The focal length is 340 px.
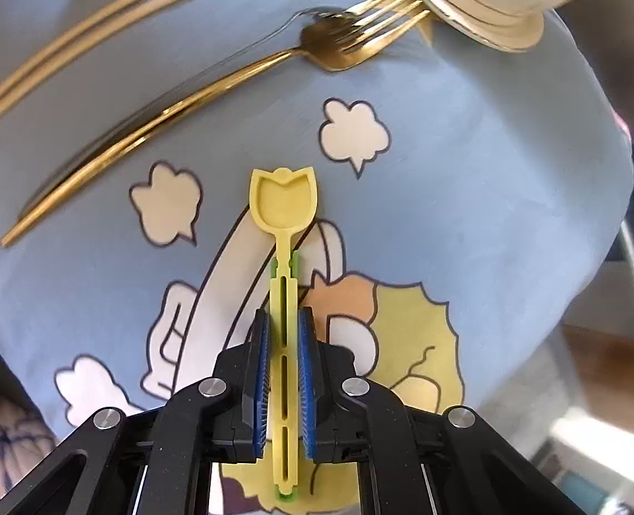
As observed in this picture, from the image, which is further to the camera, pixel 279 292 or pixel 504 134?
pixel 504 134

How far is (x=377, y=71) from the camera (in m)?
0.134

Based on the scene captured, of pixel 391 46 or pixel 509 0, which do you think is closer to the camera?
pixel 509 0

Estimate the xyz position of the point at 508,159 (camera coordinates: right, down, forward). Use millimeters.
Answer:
(96, -47, 147)

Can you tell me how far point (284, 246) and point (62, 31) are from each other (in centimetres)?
15.0

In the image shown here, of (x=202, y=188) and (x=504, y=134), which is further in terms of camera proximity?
(x=504, y=134)

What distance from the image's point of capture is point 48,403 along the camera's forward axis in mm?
109

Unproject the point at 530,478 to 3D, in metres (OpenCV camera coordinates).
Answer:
(0.045, 0.046, 0.050)

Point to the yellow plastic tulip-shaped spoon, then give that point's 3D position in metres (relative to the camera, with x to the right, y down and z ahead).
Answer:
(282, 210), at (-0.012, -0.017, 0.124)

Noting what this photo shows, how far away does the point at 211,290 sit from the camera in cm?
12.3

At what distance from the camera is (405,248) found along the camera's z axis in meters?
0.137

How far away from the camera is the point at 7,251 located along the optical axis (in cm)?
10.4

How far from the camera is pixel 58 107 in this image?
106mm

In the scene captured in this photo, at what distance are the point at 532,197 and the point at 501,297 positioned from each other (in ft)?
0.177

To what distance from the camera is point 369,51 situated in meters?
0.132

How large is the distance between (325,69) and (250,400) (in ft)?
0.417

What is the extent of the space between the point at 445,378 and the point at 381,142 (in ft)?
0.351

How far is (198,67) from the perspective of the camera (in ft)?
0.387
